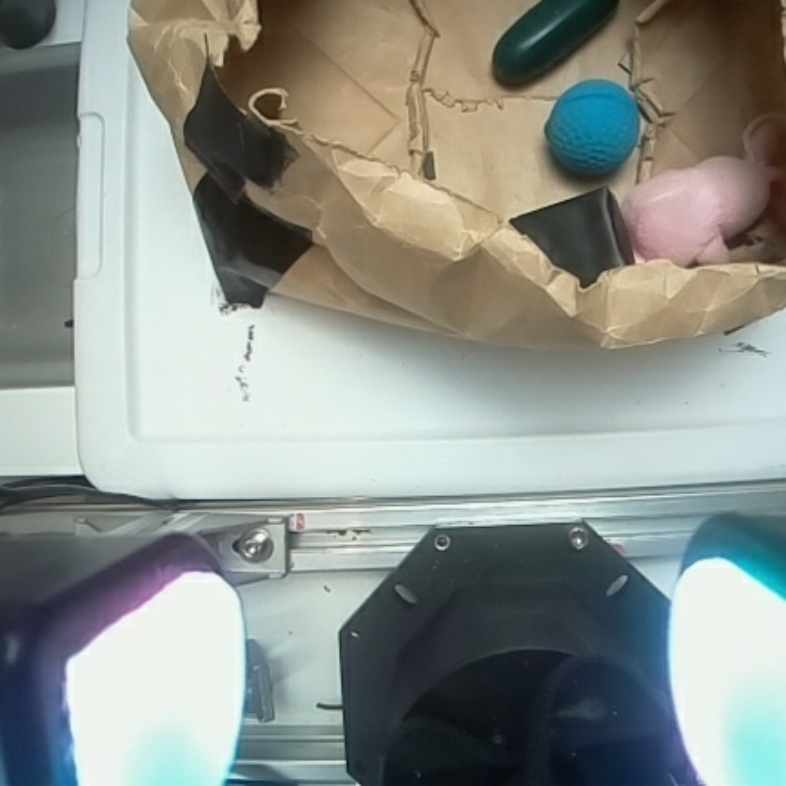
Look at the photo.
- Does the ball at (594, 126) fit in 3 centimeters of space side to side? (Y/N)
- N.
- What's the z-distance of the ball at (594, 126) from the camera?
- About 25.5 centimeters.
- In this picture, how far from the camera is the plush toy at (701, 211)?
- About 25.0 centimeters.
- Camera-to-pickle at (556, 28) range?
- About 27.0 centimeters.
